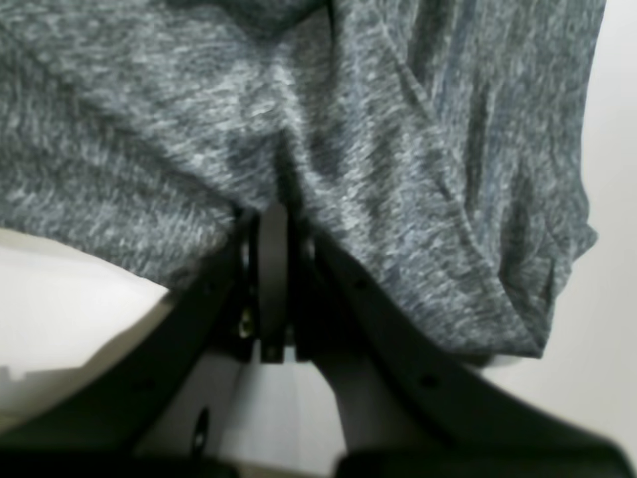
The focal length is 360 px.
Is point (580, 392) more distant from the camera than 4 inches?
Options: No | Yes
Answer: Yes
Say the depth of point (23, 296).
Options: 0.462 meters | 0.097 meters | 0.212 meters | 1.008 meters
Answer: 0.097 meters
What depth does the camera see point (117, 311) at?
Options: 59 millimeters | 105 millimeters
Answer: 105 millimeters
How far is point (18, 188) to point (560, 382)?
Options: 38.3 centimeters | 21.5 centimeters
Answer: 21.5 centimeters
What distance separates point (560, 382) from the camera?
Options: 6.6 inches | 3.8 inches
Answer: 6.6 inches
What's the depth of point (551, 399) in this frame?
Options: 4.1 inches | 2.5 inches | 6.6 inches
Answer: 6.6 inches
